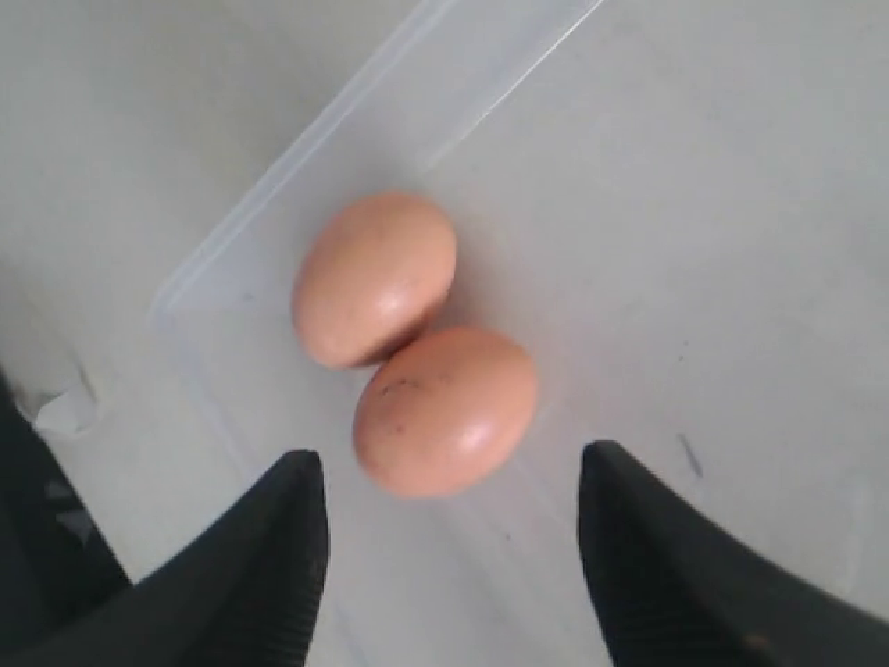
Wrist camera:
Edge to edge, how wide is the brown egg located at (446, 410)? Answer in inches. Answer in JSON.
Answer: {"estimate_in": 2.0}
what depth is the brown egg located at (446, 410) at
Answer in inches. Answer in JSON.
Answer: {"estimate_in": 6.8}
